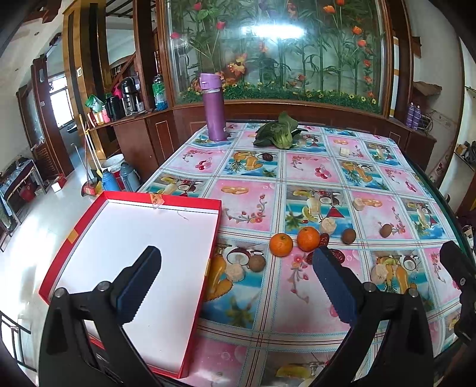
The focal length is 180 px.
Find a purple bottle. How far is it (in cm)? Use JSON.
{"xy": [210, 82], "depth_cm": 45.6}
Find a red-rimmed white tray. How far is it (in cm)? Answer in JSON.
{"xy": [121, 223], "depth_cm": 28.5}
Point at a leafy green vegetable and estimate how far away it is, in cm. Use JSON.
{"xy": [278, 133], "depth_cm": 46.6}
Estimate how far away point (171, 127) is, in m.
1.422
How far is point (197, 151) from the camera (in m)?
0.515
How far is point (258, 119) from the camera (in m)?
1.286
